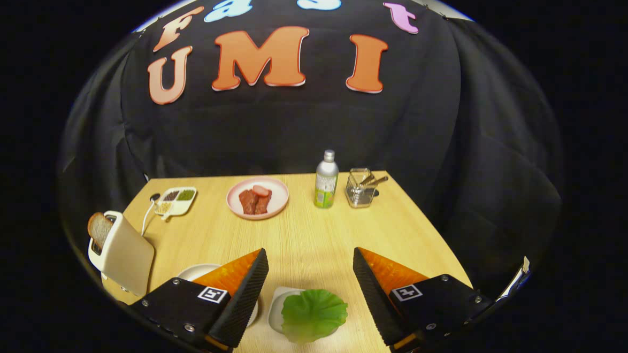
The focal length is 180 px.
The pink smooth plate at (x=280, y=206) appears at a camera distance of 20.4 in.
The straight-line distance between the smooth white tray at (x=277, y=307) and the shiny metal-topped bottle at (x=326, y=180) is 14.8 in.
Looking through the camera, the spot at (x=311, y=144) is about 26.5 in away.
